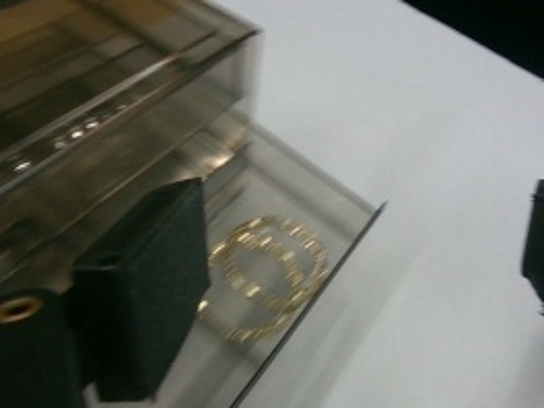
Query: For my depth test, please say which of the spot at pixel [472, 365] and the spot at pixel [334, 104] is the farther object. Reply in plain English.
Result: From the camera's viewpoint, the farther of the spot at pixel [472, 365] and the spot at pixel [334, 104] is the spot at pixel [334, 104].
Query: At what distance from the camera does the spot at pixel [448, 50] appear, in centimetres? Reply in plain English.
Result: The distance from the camera to the spot at pixel [448, 50] is 36.3 cm.
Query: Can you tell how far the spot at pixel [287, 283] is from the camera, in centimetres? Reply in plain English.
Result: From the lens, the spot at pixel [287, 283] is about 22.7 cm away.
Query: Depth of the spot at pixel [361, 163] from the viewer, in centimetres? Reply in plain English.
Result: The depth of the spot at pixel [361, 163] is 28.0 cm.
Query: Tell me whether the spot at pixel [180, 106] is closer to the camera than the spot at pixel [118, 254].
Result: no
